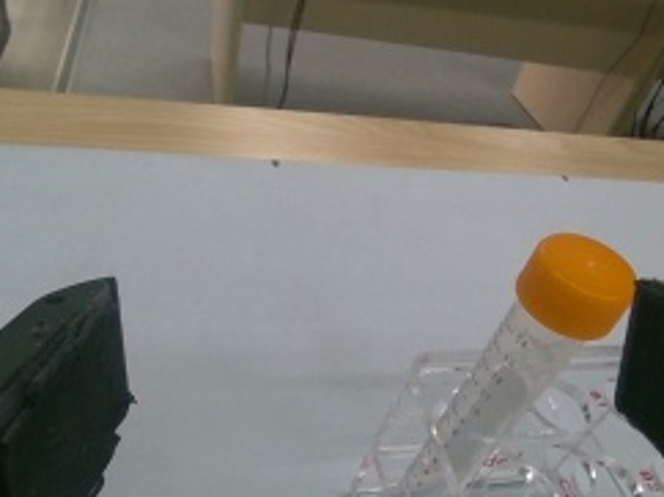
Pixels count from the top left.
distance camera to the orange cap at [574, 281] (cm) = 11.2
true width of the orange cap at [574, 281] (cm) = 2.0
